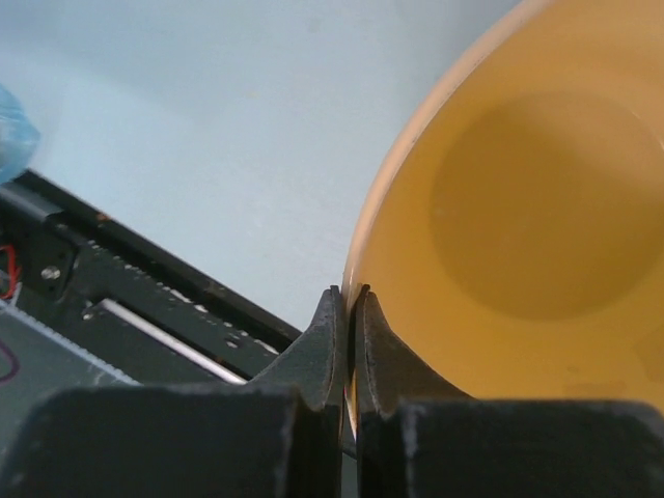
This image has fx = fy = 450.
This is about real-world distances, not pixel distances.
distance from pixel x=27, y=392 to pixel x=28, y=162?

roughly 26.4 cm

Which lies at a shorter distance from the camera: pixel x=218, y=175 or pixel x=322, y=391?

pixel x=322, y=391

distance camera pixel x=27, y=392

roughly 52.0 cm

